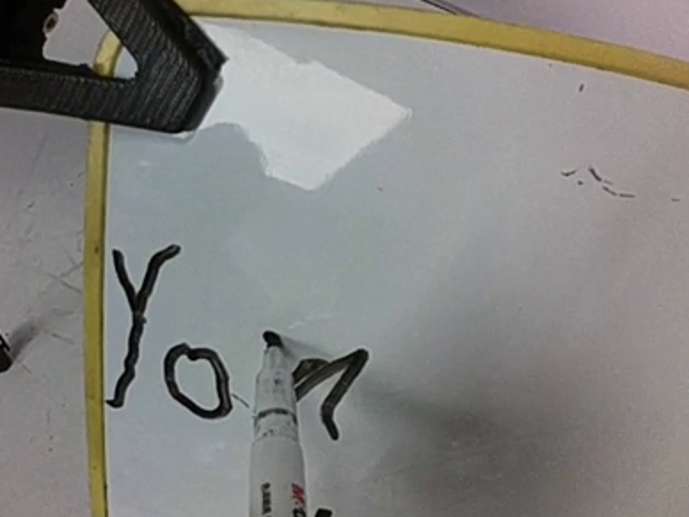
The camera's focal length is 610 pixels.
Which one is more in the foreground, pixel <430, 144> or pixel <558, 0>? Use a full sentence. Weighing pixel <430, 144> against pixel <558, 0> for camera distance, the nearer is pixel <430, 144>.
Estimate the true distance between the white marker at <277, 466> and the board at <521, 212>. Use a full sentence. The actual distance between the white marker at <277, 466> and the board at <521, 212> is close to 6.5 cm.
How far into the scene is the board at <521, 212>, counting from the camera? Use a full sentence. Along the camera's viewing axis, the board at <521, 212> is 11.5 cm out.
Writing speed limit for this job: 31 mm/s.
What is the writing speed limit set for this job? The writing speed limit is 31 mm/s.
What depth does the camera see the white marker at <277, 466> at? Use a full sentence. From the viewpoint of this photo, the white marker at <277, 466> is 9.9 cm away.
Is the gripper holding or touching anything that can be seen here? No grip on anything is visible, since the black part at the top left has nothing in it and whatever holds the marker is out of view.
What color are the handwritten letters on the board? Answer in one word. Black
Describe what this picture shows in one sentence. A white marker is held over a whiteboard with a yellow edge, where large black handwritten letters have been drawn, and a black ridged part shows in the top left corner.
